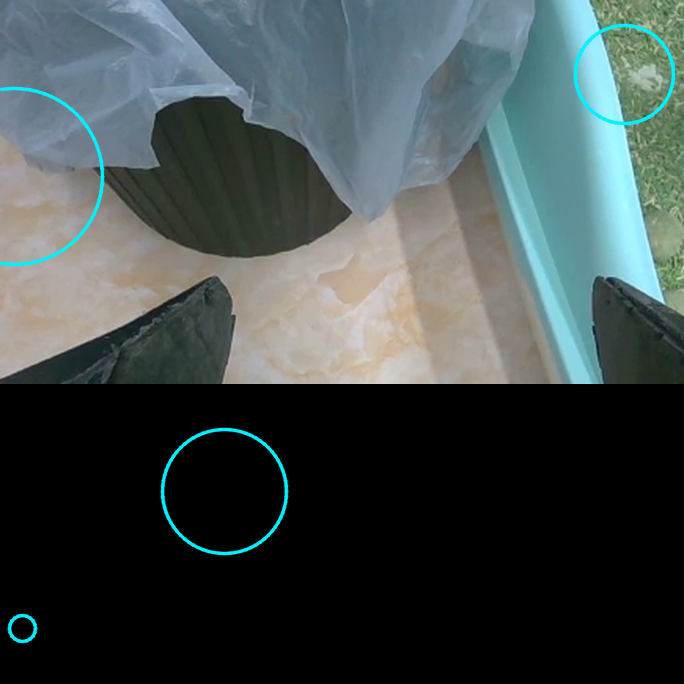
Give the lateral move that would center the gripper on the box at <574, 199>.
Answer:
right by 7.5 centimetres
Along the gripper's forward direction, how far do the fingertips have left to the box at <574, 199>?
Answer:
10.9 centimetres
